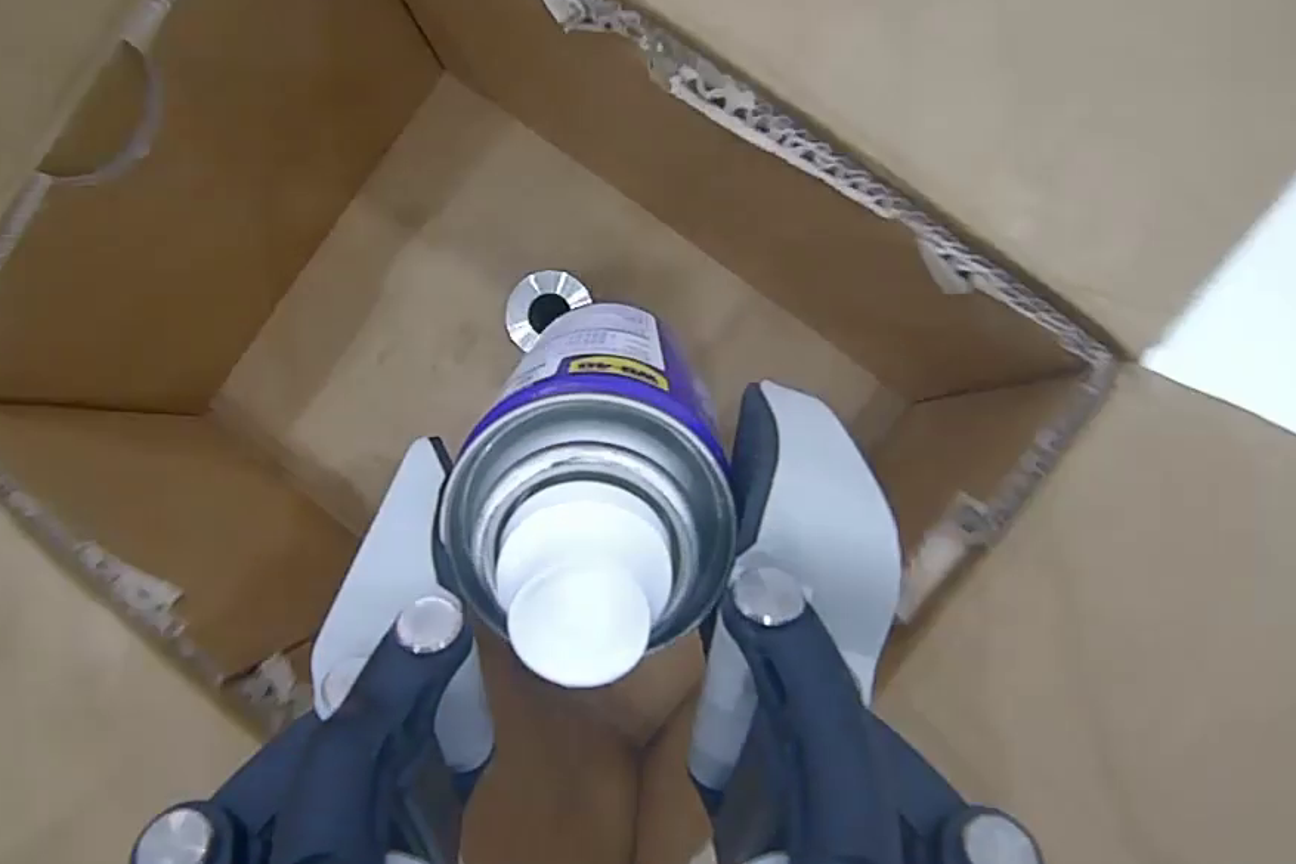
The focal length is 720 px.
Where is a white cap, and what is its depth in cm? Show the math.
Location: (584, 566)
Edge pixels: (539, 674), (619, 488)
Size in pixels = sqrt((619 - 539)^2 + (674 - 488)^2) = 202 px
Real size ≈ 2.5 cm
Distance = focal length * real size / size in pixels = 720 * 2.5 / 202 = 8.9 cm
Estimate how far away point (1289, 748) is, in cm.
15.3
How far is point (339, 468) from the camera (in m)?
0.37
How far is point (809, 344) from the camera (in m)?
0.35
